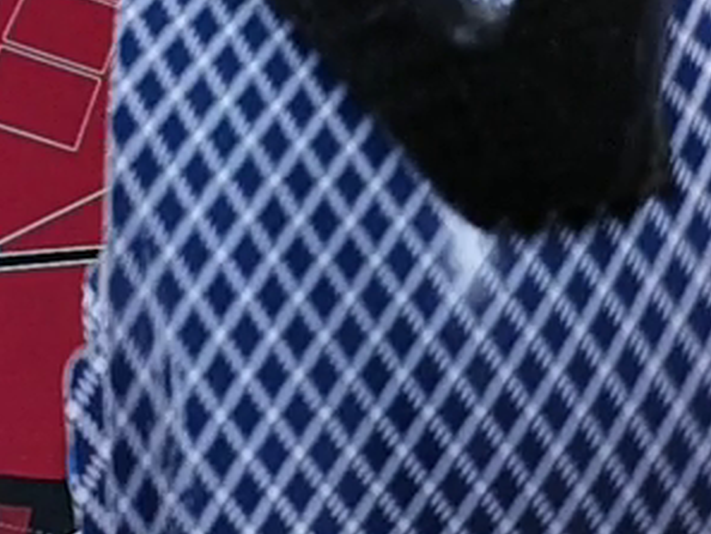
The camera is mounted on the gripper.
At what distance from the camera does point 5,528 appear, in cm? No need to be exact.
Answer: about 25 cm
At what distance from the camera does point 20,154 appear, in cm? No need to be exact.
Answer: about 29 cm
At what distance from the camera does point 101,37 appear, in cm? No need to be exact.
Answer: about 32 cm
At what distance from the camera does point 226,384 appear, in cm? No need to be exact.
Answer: about 6 cm
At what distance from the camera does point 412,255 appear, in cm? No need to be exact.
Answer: about 6 cm
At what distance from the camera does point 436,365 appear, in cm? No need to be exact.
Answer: about 6 cm
